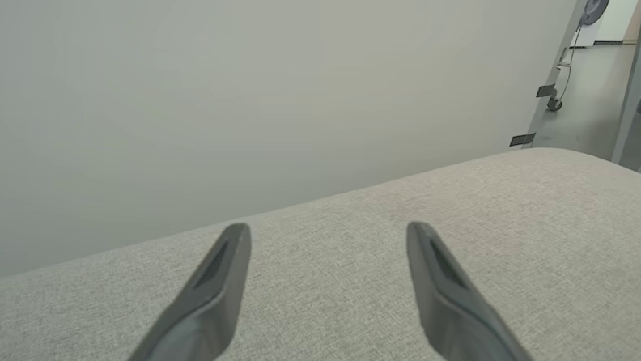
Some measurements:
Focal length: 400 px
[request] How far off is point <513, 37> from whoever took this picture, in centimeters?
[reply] The depth is 63.3 centimeters.
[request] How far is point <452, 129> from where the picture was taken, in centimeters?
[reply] Estimated at 66.9 centimeters.
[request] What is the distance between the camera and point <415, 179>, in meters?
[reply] Somewhere near 0.446 meters.
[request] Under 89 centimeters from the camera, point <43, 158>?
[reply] Yes
